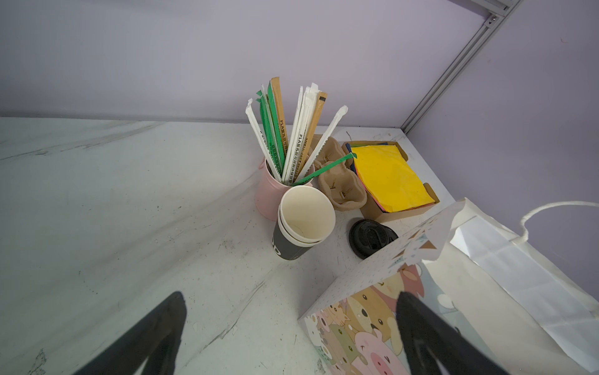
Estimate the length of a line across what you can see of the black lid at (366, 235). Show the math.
Actual size ≈ 8.7 cm
Edge pixels: (350, 247), (383, 225)
Size in the image = √((383 - 350)² + (247 - 225)²) = 40 px
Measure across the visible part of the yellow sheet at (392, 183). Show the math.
Actual size ≈ 19.4 cm
Edge pixels: (365, 146), (410, 207)
Size in the image = √((410 - 365)² + (207 - 146)²) = 76 px
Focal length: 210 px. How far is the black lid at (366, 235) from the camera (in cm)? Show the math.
Depth = focal length × actual size / size in the image = 210 × 8.7 / 40 = 45.7 cm
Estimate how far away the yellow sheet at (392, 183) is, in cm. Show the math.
Depth = focal length × actual size / size in the image = 210 × 19.4 / 76 = 53.6 cm
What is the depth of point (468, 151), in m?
0.684
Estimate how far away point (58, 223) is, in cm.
32.2
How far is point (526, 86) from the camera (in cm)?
55.4
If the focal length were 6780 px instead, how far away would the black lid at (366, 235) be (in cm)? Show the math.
Depth = focal length × actual size / size in the image = 6780 × 8.7 / 40 = 1474.6 cm
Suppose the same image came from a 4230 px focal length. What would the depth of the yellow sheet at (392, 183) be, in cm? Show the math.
Depth = focal length × actual size / size in the image = 4230 × 19.4 / 76 = 1079.8 cm
